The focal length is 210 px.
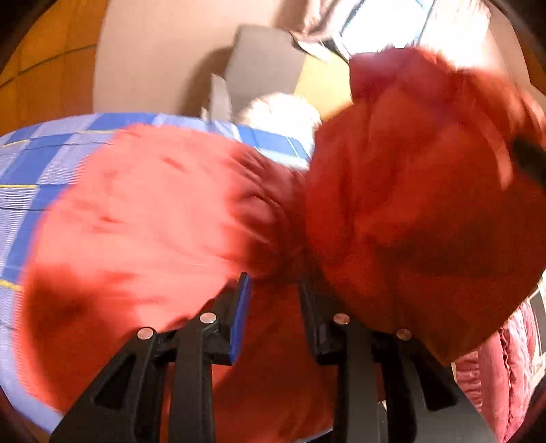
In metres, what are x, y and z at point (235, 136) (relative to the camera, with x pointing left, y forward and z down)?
(0.073, 0.391, -0.186)

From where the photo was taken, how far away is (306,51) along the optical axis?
2.658ft

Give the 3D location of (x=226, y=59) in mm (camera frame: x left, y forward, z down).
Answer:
(238, 809, -876)

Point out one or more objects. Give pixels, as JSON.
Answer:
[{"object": "blue checked sheet", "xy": [30, 159]}, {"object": "jacket", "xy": [419, 190]}, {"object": "pink quilted garment", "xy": [502, 367]}]

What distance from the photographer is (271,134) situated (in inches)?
18.34

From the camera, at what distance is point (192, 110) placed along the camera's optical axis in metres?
1.19

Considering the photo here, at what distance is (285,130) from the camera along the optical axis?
809mm

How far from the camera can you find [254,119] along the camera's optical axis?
2.309 ft

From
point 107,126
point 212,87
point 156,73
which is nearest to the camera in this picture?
point 107,126

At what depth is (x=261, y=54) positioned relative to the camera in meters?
0.78

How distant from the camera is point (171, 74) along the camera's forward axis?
95.2cm

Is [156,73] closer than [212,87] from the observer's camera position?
No

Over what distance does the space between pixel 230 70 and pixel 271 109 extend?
1.067 feet

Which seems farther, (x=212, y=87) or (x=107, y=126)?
(x=212, y=87)

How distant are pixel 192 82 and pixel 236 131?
1.06m

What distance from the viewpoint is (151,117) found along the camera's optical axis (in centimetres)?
34.5

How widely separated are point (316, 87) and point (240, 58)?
44.5 cm

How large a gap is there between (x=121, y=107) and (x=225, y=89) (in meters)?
0.96
